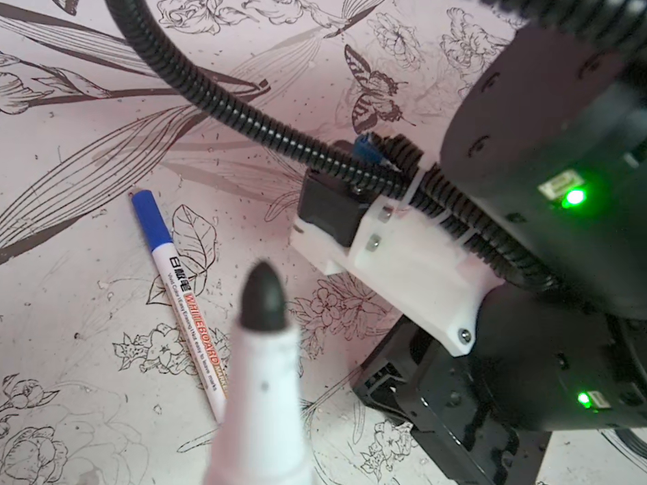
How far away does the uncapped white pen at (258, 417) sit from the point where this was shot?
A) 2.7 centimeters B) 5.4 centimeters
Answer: B
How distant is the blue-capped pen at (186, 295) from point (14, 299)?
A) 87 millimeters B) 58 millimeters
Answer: A
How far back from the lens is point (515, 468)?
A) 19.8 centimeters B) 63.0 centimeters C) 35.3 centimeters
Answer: A
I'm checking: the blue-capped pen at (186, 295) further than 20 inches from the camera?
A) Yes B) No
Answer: B
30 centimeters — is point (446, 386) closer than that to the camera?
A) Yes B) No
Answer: A
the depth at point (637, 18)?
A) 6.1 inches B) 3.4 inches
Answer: B
